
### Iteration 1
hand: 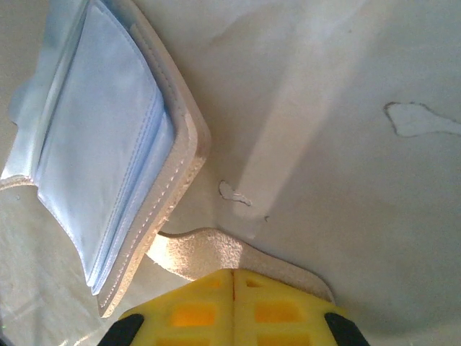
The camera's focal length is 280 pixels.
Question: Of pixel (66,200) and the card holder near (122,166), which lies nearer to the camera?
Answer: card holder near (122,166)


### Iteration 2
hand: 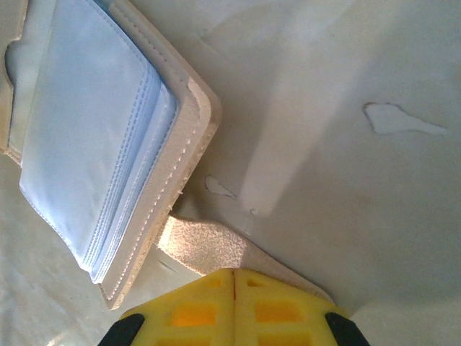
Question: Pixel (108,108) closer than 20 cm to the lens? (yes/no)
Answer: Yes.

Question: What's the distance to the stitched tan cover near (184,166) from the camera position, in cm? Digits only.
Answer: 8.7

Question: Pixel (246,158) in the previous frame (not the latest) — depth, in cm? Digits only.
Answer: 8.2

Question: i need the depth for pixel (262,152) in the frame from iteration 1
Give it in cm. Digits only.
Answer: 7.9


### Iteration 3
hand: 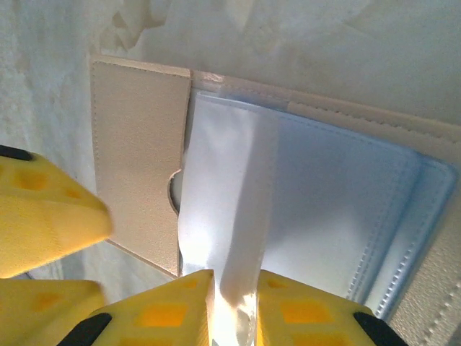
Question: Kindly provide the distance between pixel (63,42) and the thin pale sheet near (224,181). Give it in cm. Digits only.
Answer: 17.4

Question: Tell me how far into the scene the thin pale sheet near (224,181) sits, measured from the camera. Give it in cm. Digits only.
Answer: 10.6


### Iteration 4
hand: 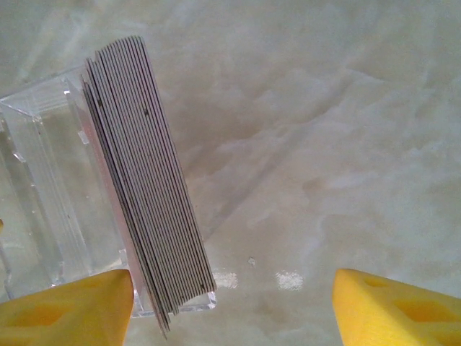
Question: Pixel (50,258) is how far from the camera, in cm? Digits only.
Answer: 17.6

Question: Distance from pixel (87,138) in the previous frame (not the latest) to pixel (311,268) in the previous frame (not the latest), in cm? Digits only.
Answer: 18.4


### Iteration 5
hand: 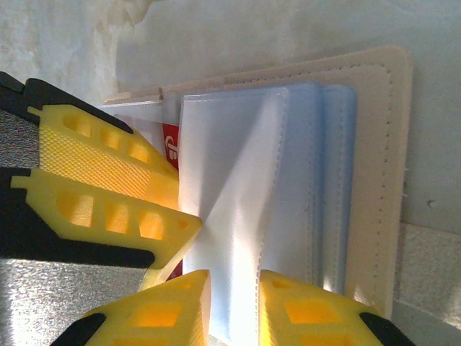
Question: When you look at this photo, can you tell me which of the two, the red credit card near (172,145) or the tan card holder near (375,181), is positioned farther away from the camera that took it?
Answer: red credit card


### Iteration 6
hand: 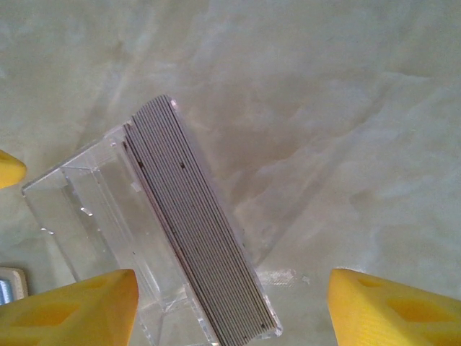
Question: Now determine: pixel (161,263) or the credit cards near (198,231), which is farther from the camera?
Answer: pixel (161,263)

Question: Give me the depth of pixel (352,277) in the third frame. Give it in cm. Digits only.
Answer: 8.6

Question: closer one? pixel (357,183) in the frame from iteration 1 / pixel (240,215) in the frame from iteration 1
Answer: pixel (357,183) in the frame from iteration 1

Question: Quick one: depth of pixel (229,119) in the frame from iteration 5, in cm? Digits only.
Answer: 9.7

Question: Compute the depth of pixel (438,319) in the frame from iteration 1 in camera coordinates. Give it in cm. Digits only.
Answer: 6.2

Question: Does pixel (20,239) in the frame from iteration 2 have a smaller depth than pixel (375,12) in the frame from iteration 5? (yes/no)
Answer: No.

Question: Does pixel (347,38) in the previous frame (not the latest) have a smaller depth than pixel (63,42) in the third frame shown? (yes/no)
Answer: Yes.

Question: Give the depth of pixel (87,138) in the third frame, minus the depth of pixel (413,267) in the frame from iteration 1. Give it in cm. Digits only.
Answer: 14.4

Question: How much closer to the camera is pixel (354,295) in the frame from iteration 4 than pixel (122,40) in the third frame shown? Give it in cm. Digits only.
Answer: 6.8

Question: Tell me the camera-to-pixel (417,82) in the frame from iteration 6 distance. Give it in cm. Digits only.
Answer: 14.5

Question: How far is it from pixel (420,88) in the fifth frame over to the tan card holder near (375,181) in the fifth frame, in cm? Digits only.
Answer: 2.4

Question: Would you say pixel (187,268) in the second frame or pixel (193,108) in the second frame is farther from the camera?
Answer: pixel (187,268) in the second frame

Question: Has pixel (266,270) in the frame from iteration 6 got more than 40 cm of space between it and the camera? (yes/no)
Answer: No.

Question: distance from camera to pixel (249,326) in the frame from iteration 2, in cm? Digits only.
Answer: 5.9

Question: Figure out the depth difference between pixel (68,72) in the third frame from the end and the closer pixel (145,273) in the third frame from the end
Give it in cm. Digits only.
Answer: 7.6

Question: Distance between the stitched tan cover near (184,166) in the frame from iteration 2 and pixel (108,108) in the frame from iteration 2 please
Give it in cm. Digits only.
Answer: 3.7

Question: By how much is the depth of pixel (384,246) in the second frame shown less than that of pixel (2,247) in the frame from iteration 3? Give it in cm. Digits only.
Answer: 2.9

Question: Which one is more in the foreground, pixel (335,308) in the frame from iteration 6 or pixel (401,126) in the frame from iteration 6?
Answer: pixel (335,308) in the frame from iteration 6

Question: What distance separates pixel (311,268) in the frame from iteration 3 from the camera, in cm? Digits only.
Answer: 9.2

